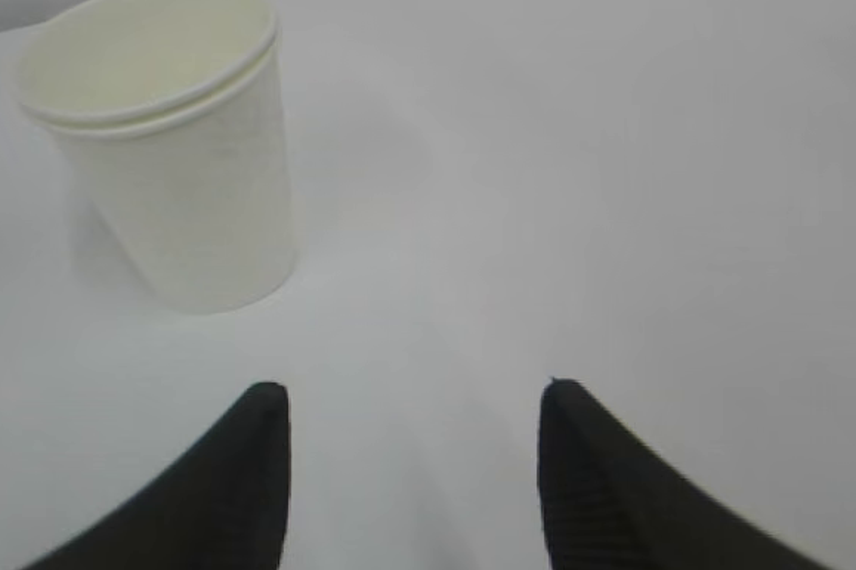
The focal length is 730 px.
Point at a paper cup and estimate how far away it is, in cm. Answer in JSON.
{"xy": [153, 80], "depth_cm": 21.5}
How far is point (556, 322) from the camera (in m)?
0.220
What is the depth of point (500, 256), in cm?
24.3
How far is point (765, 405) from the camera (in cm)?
19.6
